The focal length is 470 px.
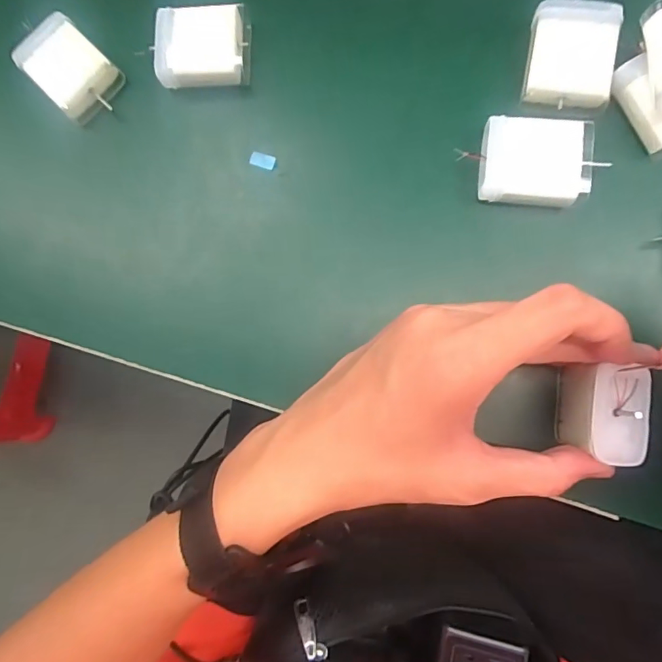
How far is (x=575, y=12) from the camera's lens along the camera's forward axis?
0.781 ft

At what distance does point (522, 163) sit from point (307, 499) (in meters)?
0.192

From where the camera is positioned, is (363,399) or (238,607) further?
(238,607)

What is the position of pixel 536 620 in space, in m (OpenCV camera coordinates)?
(0.155, 0.218, 0.359)

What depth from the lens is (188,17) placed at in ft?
0.848

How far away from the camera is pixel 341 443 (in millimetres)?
197

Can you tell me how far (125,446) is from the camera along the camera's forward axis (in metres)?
1.221

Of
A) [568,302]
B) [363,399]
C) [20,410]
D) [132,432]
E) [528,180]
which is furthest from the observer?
[132,432]

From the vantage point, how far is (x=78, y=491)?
1166 millimetres

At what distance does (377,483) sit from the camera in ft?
0.642

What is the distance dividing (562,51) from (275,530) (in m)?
0.273

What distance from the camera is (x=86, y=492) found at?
3.879 feet

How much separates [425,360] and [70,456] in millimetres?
1184

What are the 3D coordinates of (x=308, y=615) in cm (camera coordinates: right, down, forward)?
(-1.6, 20.1, 33.4)

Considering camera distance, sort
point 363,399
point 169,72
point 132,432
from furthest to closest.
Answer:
point 132,432 > point 169,72 > point 363,399

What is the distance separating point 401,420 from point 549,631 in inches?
11.51

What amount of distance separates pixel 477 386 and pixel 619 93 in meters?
0.183

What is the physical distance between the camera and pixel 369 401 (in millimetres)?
190

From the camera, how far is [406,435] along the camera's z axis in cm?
18.2

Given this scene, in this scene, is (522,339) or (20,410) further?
(20,410)

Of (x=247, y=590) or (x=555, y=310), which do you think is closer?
(x=555, y=310)

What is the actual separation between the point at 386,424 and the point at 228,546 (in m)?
0.096

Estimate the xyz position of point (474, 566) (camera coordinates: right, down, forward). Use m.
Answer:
(0.111, 0.183, 0.368)
